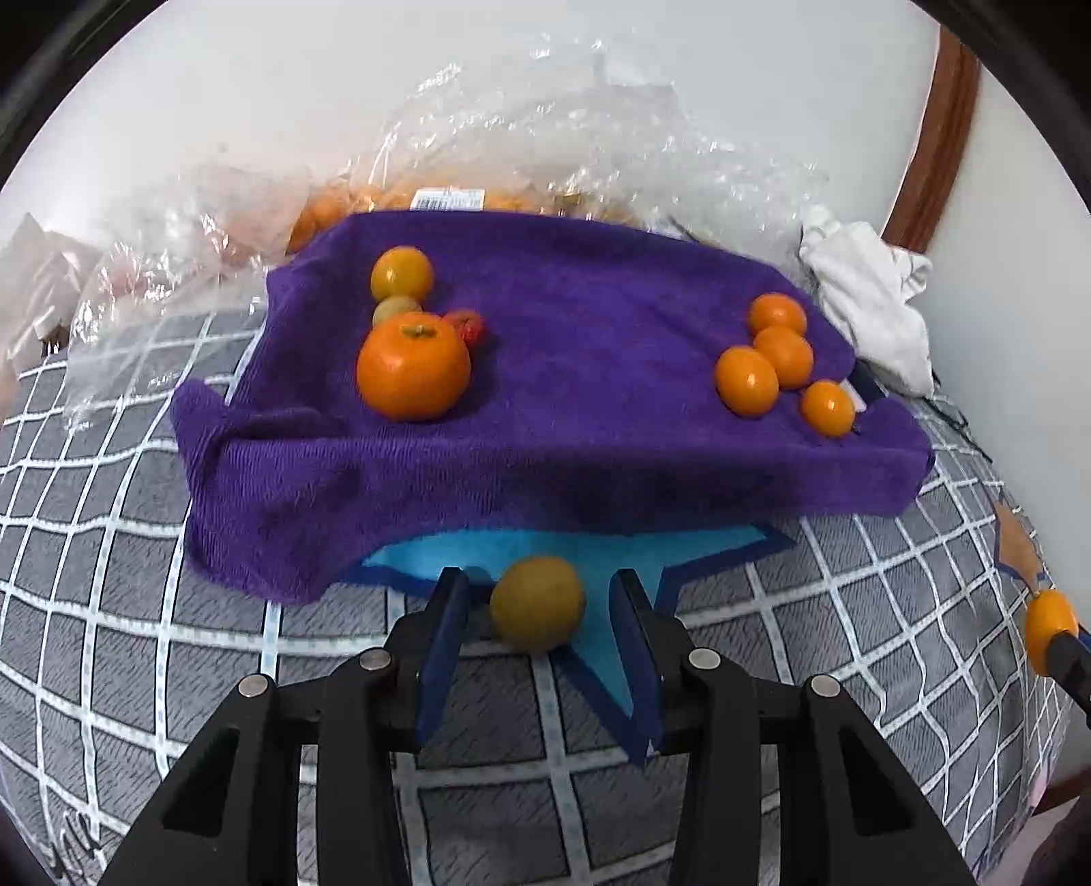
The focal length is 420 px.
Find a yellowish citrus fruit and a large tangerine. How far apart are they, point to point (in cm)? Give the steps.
Yellowish citrus fruit: pixel (538, 602), depth ~ 10.5 cm
Large tangerine: pixel (414, 373), depth ~ 13.3 cm
Gap across the image ~ 7.9 cm
Depth gap = 13.3 - 10.5 = 2.8 cm
Total distance = sqrt(gap across the image**2 + depth gap**2) = sqrt(7.9**2 + 2.8**2) = 8.4 cm
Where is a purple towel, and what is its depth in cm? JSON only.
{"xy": [580, 381], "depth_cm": 18.5}
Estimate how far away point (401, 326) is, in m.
0.14
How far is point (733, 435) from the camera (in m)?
0.18
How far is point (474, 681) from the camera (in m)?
0.11
